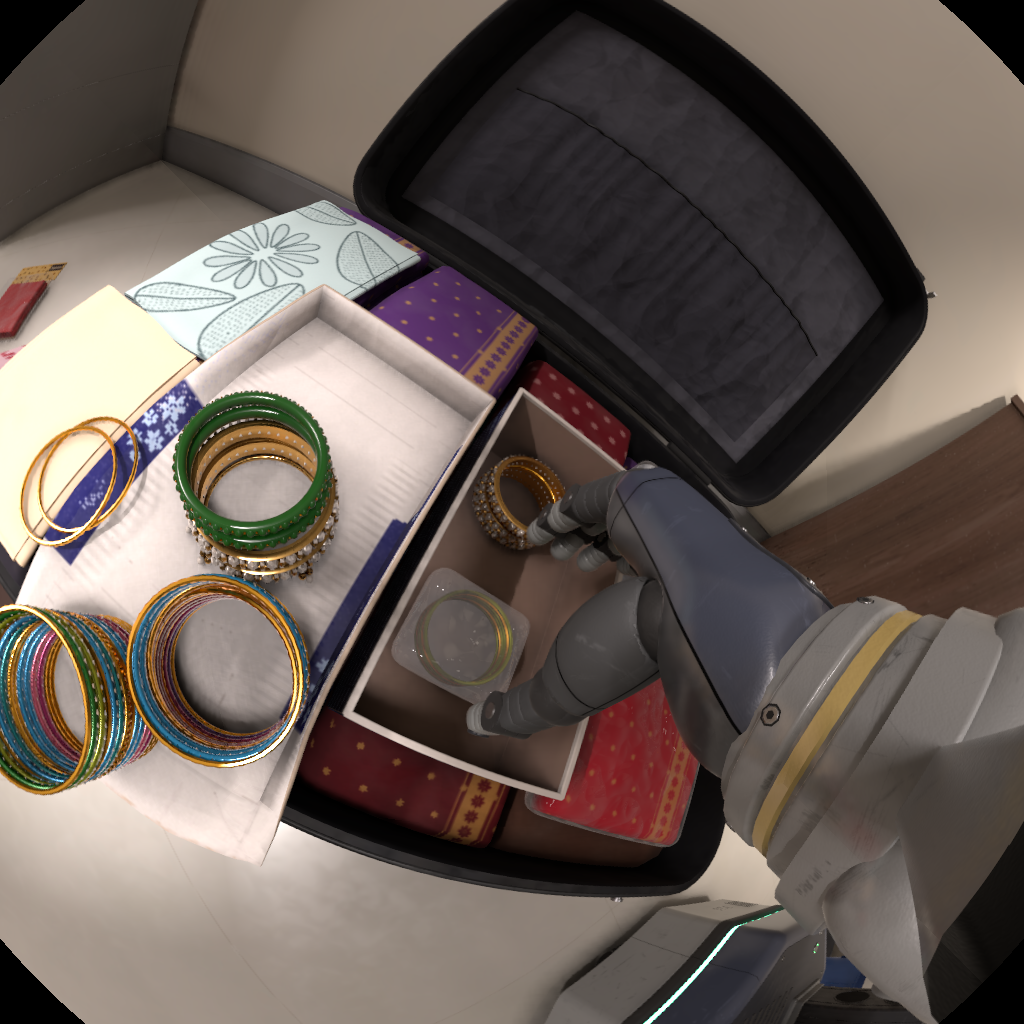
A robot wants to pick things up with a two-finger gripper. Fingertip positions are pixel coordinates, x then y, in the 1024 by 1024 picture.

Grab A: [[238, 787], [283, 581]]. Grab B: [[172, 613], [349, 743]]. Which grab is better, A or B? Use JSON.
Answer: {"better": "A", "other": "blocked"}

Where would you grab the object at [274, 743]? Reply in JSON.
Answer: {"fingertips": [[217, 779], [246, 569]]}

